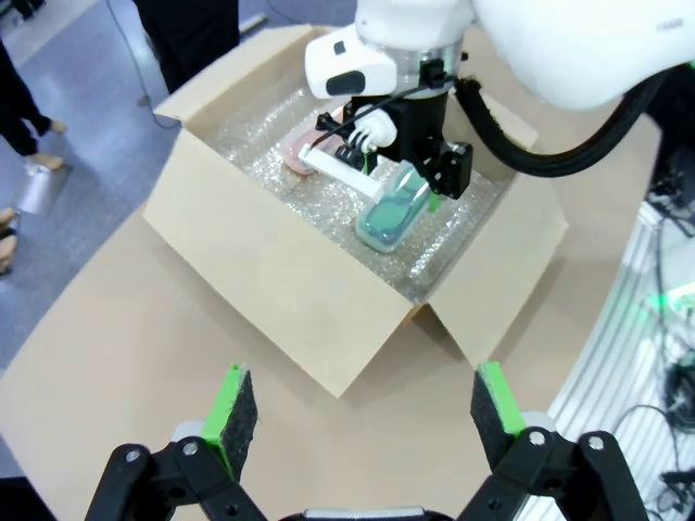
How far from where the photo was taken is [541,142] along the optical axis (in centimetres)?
56.5

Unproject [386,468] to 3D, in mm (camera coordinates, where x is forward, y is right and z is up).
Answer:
(401, 43, -226)

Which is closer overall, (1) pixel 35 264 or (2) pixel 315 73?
(2) pixel 315 73

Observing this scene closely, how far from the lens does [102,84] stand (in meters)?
1.742

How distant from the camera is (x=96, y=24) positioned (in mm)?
1964

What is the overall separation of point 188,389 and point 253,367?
8.4 cm

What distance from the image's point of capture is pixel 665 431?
54.2 cm

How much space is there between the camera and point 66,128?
1.626 metres

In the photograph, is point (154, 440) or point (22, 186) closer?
point (154, 440)

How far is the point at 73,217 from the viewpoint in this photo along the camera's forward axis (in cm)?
144.4

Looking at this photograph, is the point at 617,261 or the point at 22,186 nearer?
the point at 617,261

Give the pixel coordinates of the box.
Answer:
(299, 151)

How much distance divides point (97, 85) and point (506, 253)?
2305 mm

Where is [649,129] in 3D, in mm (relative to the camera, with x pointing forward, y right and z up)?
(609, 628, 284)

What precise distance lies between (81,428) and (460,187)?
0.543 meters

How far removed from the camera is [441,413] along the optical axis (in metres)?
0.424

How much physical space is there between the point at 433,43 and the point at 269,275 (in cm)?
27.4

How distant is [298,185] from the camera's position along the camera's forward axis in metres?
0.509
